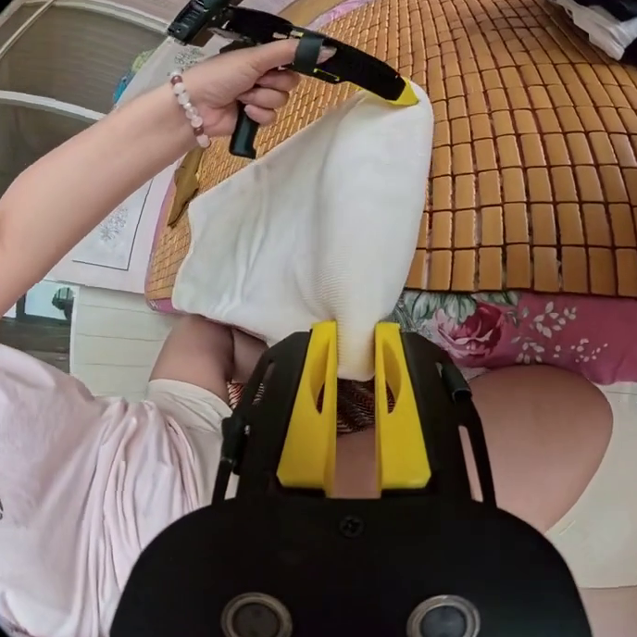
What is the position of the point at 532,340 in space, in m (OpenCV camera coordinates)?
(0.164, 0.017, 0.155)

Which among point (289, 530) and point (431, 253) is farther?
point (431, 253)

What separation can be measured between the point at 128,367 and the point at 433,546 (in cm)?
175.5

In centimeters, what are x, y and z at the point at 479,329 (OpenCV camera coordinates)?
(13.2, 0.9, 18.6)

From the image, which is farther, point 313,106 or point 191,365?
point 191,365

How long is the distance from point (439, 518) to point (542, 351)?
18.6 centimetres

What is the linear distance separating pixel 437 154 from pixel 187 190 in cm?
88.6

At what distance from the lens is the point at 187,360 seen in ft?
1.694

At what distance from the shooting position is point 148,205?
3.849ft

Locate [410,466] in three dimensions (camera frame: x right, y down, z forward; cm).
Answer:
(2.3, 3.8, 5.8)

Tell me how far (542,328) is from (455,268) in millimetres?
86

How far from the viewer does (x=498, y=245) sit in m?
0.170

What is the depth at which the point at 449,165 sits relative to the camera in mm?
203

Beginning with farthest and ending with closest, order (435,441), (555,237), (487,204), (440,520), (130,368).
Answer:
1. (130,368)
2. (487,204)
3. (555,237)
4. (435,441)
5. (440,520)

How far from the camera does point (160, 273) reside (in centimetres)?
94.9

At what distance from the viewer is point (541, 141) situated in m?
0.139

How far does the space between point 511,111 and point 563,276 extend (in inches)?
6.86

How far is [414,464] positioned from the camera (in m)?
0.058

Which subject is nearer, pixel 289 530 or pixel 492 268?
pixel 289 530

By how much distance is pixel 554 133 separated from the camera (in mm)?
129

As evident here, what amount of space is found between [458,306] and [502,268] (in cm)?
4.9

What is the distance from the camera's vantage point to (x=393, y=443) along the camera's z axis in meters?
0.064

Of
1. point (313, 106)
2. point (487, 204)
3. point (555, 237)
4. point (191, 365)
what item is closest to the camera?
point (555, 237)
